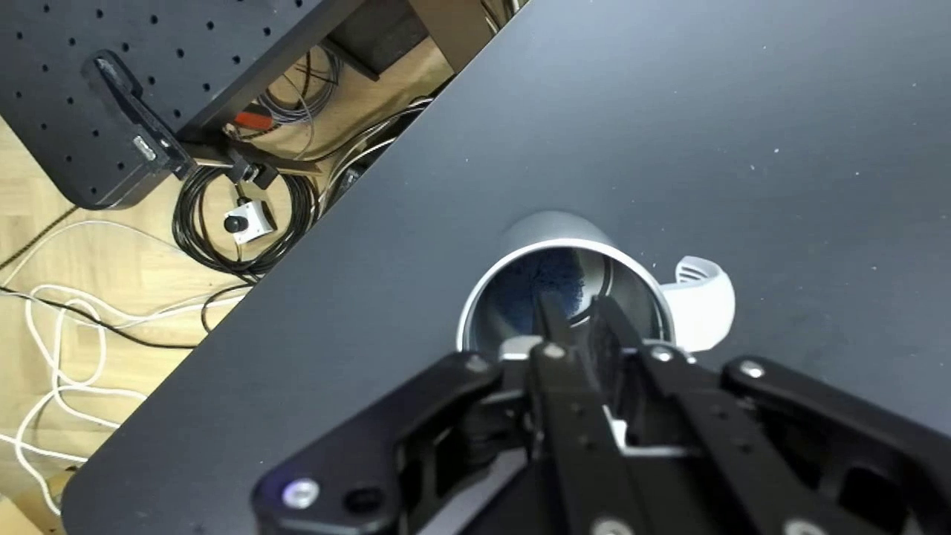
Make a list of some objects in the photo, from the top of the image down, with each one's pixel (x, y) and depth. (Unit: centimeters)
- black perforated metal board: [195, 65]; 39.6 cm
- black coiled cable: [189, 232]; 125.1 cm
- white cable: [61, 383]; 137.5 cm

